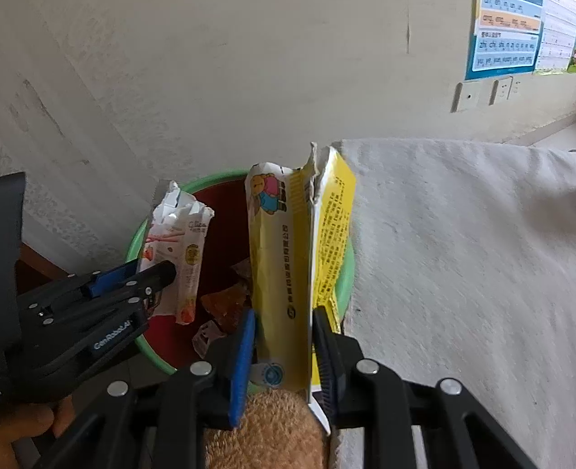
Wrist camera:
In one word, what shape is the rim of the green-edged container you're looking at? Round
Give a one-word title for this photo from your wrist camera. Wrappers
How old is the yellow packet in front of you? Can't tell from the photo.
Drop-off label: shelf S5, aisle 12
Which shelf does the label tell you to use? The label says to use shelf S5.
Who's closer to the camera, the point located at x=490, y=277 or the spot at x=365, y=85? Answer in a sentence. The point located at x=490, y=277 is in front.
